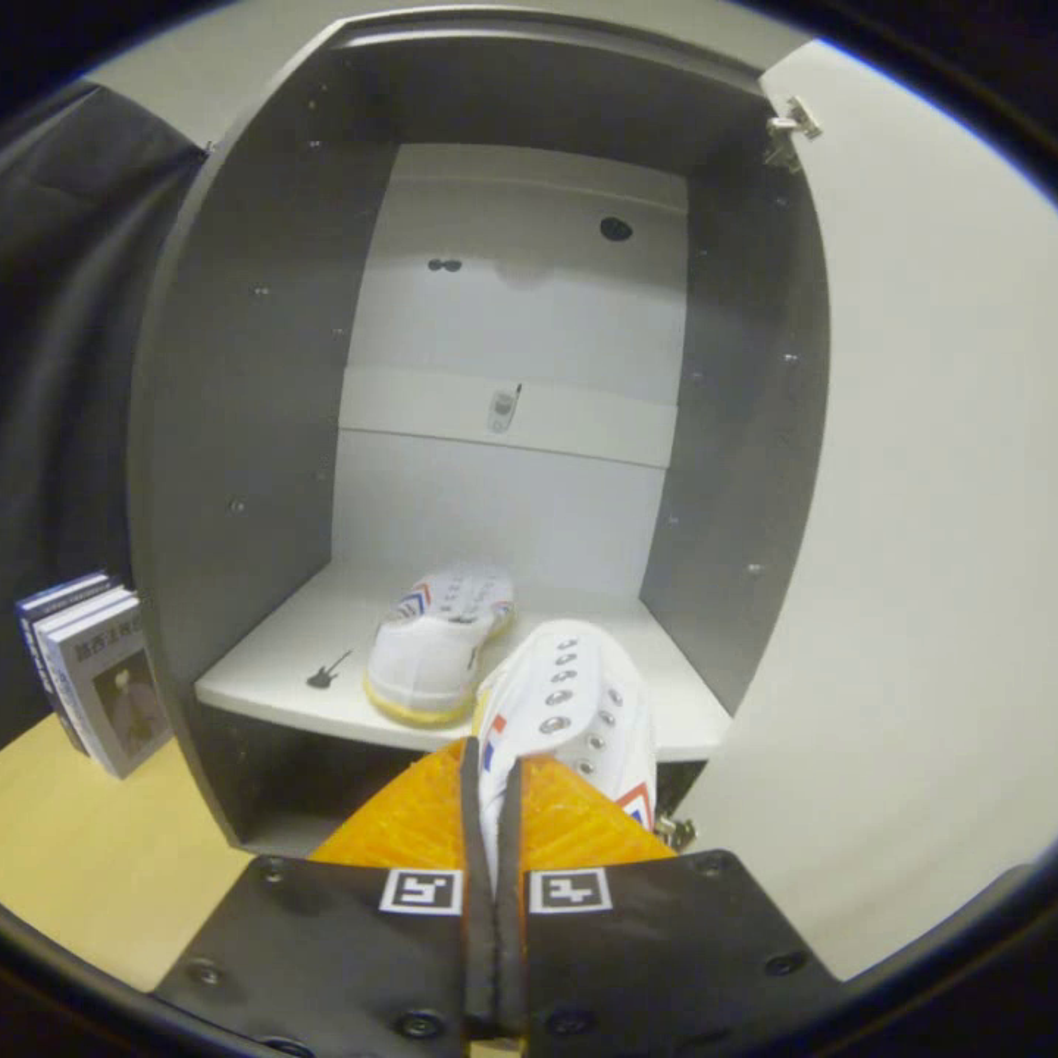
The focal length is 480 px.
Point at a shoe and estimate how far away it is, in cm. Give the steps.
Position in the image: (428, 634)
Edges: (386, 615), (477, 656)
Size in pixels = √((477 − 386)² + (656 − 615)²) = 100 px
Real size ≈ 5.5 cm
Depth = focal length × real size / size in pixels = 480 × 5.5 / 100 = 26.4 cm
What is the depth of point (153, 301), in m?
0.160
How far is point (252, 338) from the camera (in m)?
0.255
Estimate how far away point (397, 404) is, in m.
0.459
